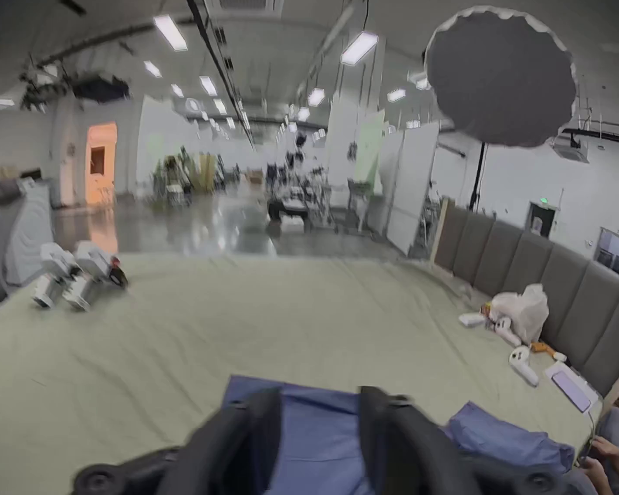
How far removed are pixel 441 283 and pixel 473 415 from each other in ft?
2.374

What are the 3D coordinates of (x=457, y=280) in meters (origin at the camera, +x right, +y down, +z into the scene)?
(0.715, 0.143, 1.045)

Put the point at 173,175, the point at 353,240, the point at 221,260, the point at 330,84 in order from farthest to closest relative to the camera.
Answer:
the point at 330,84 > the point at 173,175 > the point at 353,240 > the point at 221,260

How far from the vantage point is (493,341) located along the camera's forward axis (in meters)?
0.595

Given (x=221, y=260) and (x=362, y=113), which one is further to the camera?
(x=362, y=113)

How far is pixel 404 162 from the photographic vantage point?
327.4 centimetres

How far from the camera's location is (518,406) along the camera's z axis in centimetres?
34.2

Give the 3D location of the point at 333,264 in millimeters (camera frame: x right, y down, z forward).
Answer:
(107, 75, 1079)

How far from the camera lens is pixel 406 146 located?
3253 millimetres

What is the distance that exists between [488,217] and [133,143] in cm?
752.4

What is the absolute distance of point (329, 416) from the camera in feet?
1.127

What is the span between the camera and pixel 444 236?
121.2cm

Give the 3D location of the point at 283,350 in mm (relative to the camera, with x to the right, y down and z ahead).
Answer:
(-58, 224, 507)

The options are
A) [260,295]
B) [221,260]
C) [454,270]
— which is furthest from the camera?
[454,270]

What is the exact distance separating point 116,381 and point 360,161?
180.49 inches

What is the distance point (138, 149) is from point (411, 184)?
657.0 centimetres

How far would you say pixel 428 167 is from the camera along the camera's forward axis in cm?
262.7

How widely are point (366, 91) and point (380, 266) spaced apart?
6208 mm

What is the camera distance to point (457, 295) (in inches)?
35.09

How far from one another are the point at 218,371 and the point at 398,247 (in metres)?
3.192

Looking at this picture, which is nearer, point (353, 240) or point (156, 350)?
point (156, 350)

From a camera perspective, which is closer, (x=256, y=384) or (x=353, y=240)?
(x=256, y=384)

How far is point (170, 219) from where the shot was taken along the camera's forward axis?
12.692 feet
